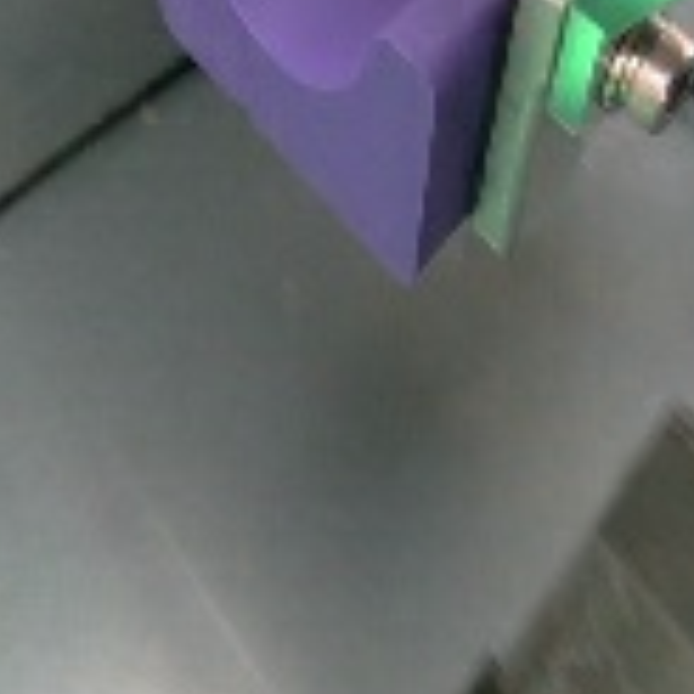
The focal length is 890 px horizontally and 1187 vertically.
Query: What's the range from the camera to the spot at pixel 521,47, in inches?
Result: Measured from the camera, the spot at pixel 521,47 is 4.5in away.
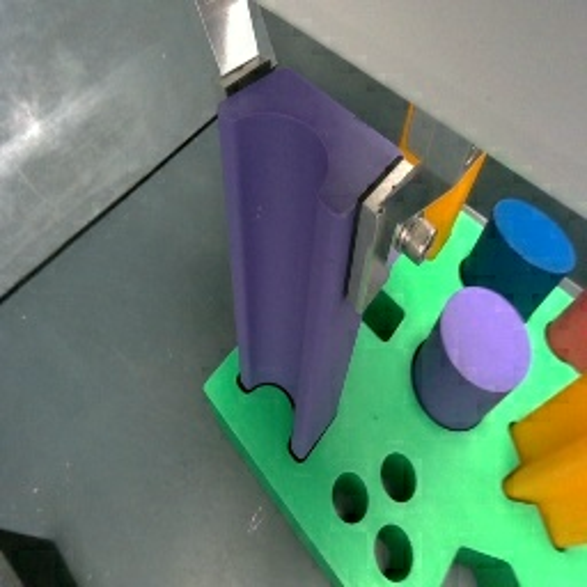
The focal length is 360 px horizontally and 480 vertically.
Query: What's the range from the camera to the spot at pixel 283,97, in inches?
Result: Measured from the camera, the spot at pixel 283,97 is 5.4in away.
